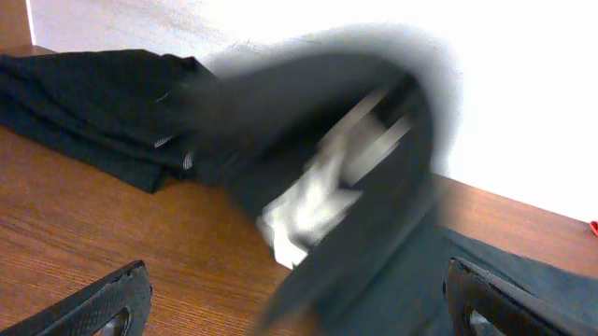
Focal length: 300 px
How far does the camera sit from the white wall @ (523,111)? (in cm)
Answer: About 57.7 cm.
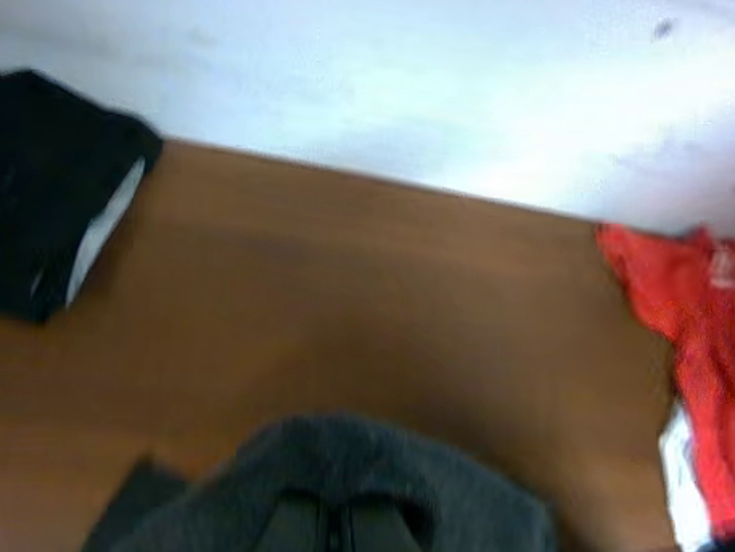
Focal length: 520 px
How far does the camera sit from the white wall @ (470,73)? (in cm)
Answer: About 69.9 cm.
